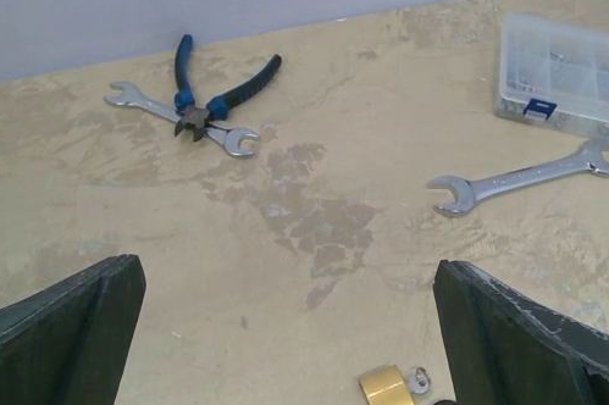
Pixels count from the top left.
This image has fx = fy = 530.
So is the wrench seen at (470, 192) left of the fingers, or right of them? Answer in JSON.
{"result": "right"}

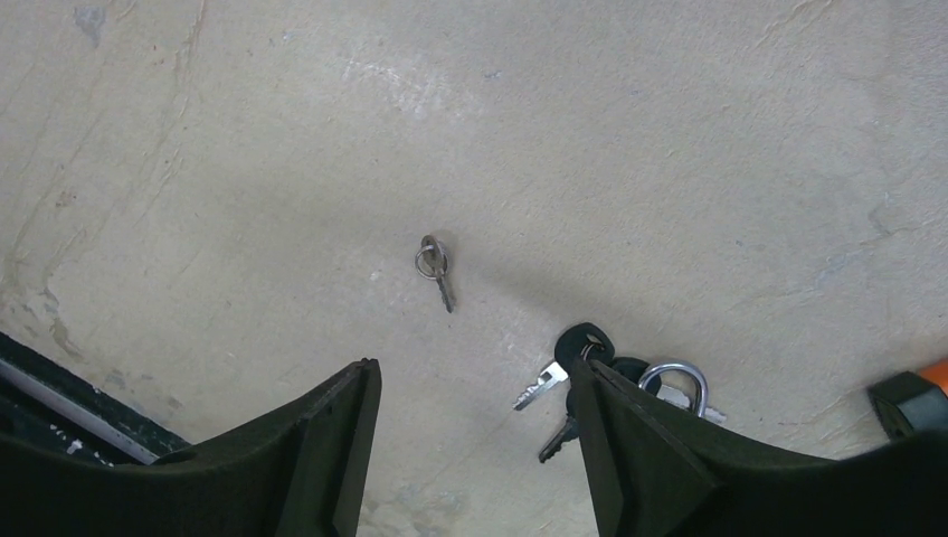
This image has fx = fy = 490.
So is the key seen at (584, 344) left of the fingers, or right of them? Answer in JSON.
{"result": "right"}

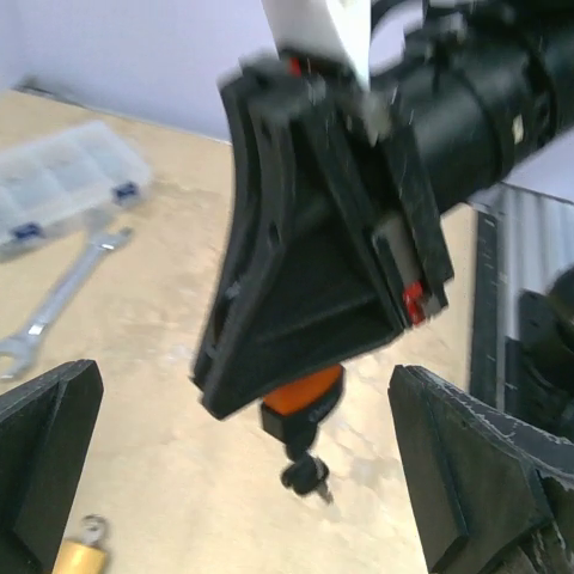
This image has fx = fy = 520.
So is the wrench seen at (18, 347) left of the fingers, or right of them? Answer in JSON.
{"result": "left"}

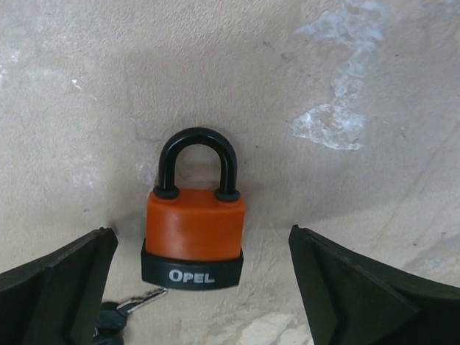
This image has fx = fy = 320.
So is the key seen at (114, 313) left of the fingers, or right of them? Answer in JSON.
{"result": "left"}

